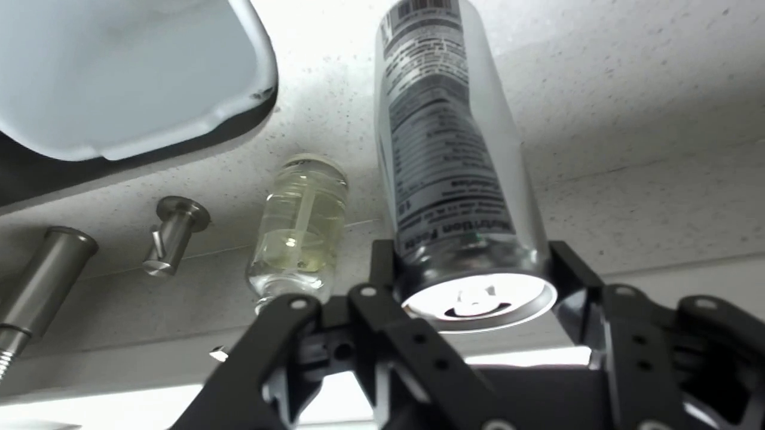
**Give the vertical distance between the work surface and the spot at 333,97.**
0.0 cm

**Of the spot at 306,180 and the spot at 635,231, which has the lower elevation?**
the spot at 306,180

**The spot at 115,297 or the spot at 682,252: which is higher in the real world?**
the spot at 682,252

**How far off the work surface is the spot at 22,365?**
11.3 cm

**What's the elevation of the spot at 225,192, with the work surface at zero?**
0.0 cm

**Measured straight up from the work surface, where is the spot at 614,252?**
8.3 cm

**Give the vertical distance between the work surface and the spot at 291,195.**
4.0 cm

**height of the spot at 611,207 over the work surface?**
3.9 cm

